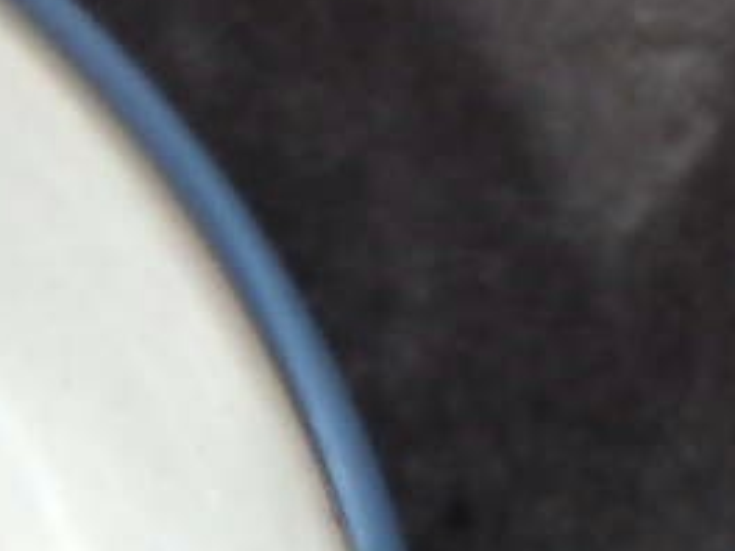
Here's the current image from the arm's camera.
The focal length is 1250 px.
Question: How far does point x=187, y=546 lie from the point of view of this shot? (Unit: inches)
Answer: 5.2 inches

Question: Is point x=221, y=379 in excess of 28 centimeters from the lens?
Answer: No

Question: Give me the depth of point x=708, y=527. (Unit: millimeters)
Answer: 117 millimeters

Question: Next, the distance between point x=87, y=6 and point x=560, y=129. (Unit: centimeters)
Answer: 5.1 centimeters

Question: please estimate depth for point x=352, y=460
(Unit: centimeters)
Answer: 12.4 centimeters

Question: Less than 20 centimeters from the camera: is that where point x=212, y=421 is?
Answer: Yes

